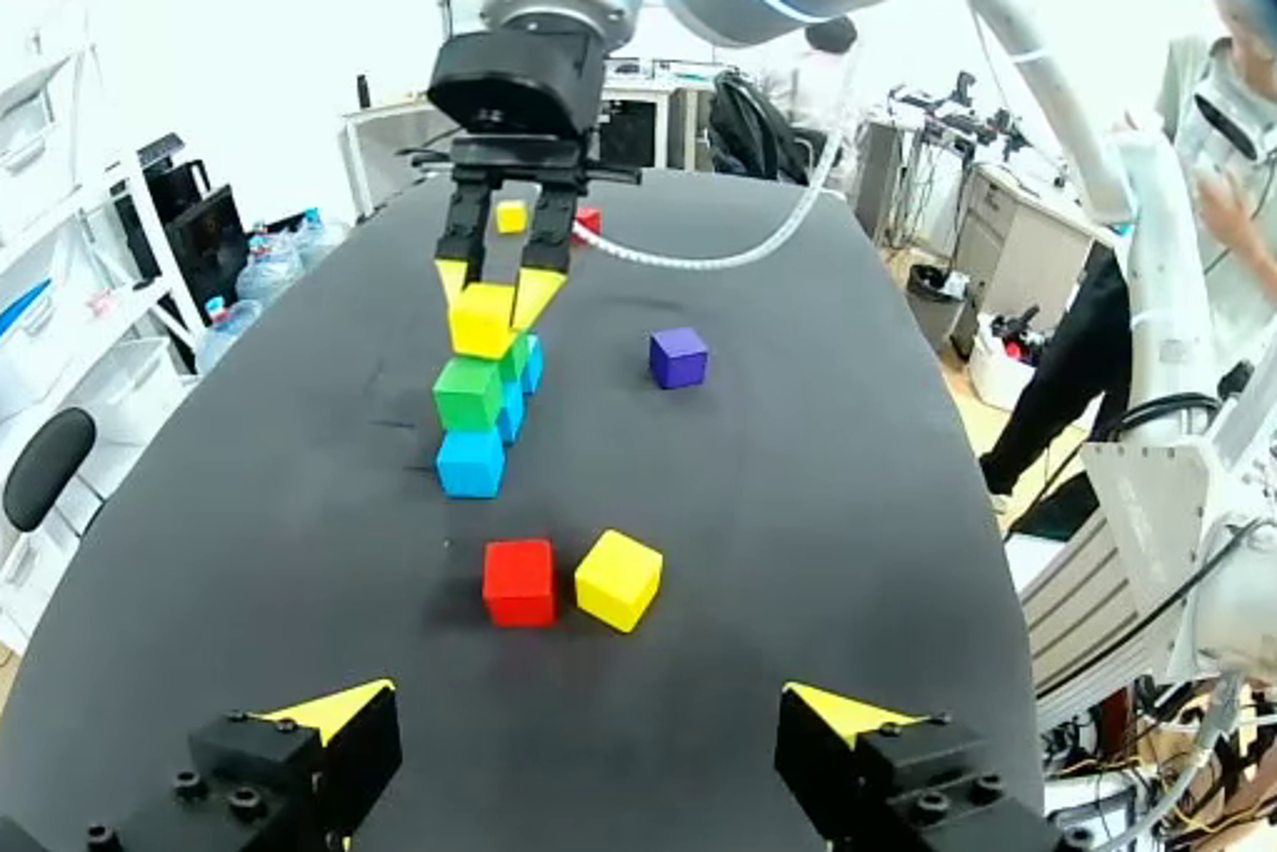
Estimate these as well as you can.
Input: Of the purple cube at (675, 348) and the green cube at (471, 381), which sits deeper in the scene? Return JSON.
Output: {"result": "purple cube"}
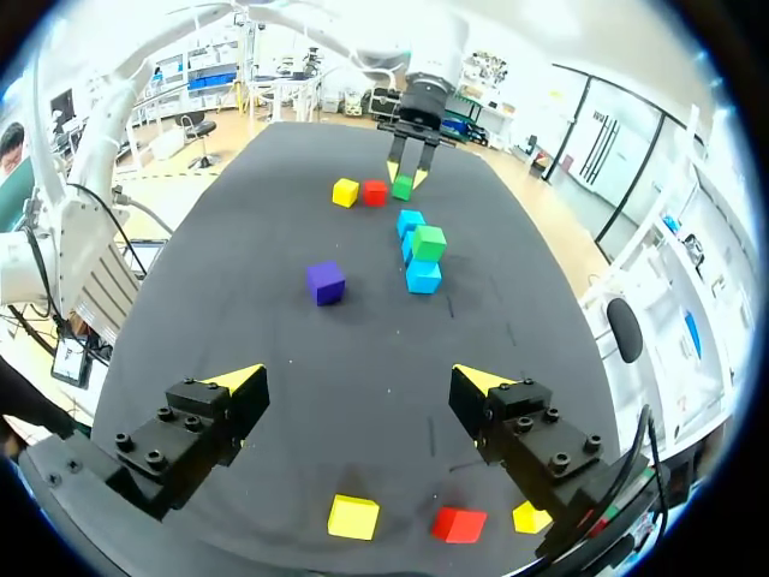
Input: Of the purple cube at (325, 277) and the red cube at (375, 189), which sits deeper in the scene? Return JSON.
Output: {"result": "red cube"}
